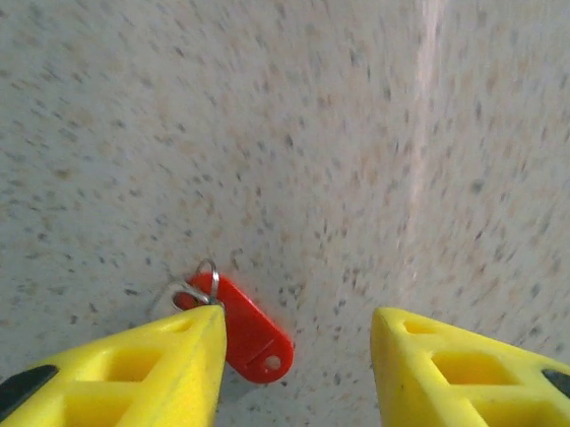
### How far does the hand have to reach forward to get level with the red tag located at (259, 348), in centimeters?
3 centimeters.

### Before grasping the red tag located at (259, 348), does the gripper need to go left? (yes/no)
Yes.

